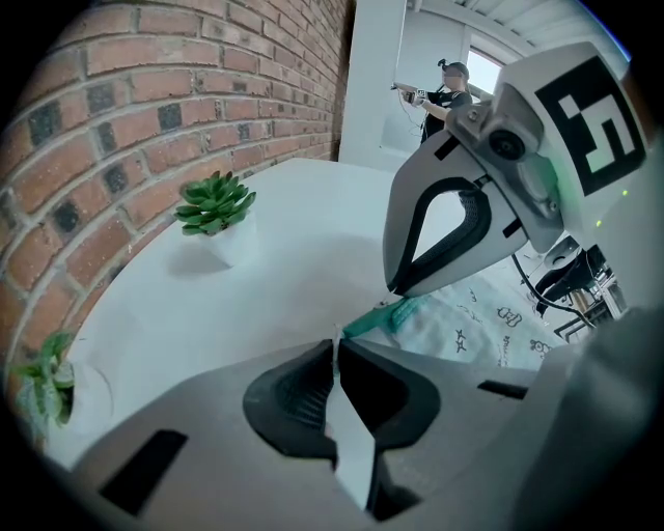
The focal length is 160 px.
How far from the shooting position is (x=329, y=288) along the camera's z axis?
0.14 m

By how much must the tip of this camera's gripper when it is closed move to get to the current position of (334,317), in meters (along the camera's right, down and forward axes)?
(-0.006, -0.010, 0.013)

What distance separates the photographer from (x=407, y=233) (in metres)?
0.10

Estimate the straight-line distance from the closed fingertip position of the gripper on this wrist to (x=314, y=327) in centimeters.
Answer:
2.3

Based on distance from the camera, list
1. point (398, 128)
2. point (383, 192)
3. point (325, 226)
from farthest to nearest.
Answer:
1. point (398, 128)
2. point (383, 192)
3. point (325, 226)

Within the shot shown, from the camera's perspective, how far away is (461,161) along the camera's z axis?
63mm

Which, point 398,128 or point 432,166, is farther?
point 398,128

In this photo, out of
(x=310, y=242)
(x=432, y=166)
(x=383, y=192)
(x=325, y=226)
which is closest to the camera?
(x=432, y=166)

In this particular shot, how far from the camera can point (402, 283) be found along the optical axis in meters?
0.11

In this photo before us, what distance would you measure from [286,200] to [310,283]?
0.18 meters

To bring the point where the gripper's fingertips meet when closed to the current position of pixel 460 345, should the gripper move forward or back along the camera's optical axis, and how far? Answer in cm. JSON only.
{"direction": "back", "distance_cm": 2.6}

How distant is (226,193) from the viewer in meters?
0.11

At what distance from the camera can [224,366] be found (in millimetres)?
88

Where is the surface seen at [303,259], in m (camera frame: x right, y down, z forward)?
(-0.030, -0.005, 0.164)

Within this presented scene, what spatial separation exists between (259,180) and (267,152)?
0.448ft

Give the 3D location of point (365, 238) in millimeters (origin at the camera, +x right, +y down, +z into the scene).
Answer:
(44, -34, 199)

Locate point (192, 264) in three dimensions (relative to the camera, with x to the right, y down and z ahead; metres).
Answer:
(-0.160, 0.001, 0.145)

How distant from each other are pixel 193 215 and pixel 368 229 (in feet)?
0.66

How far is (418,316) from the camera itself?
4.13 inches

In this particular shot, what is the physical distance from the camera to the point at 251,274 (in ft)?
0.48

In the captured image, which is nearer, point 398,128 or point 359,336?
point 359,336

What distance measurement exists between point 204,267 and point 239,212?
8.4 cm

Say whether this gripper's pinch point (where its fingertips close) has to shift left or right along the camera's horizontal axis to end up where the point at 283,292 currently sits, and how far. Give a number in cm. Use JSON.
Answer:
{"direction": "left", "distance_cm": 5.1}

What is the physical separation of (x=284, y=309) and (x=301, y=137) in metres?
0.67

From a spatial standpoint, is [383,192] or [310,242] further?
[383,192]

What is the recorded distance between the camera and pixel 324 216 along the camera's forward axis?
22.9 centimetres

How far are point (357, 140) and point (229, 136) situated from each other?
80.7 centimetres
